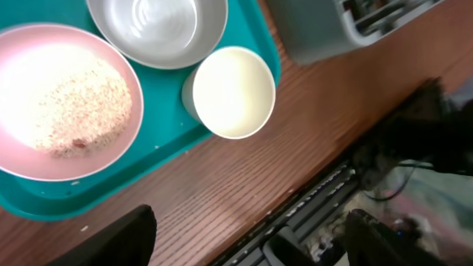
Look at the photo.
Compared with the jaws, is the bowl at column 159, row 8 on the left or the right? Tell me briefly. Left!
Give the along-axis distance from the fingertip plane to the bowl at column 159, row 8. Tell me briefly. Estimated 22.4 cm.
vertical distance from gripper axis to the bowl at column 159, row 8 (end-effector frame)? Tell me briefly. About 5.5 cm up.
